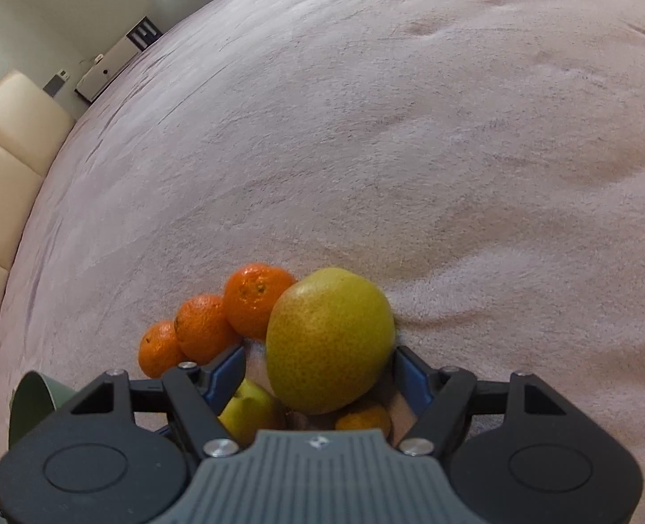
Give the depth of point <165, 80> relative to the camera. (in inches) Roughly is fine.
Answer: 24 inches.
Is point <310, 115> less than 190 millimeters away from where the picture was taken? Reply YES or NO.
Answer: NO.
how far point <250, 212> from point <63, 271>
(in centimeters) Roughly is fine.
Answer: 43 centimeters.
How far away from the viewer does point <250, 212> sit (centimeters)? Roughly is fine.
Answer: 26 centimeters.
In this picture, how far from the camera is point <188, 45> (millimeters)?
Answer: 700 millimeters.
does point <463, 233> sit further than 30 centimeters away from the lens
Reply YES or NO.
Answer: NO.
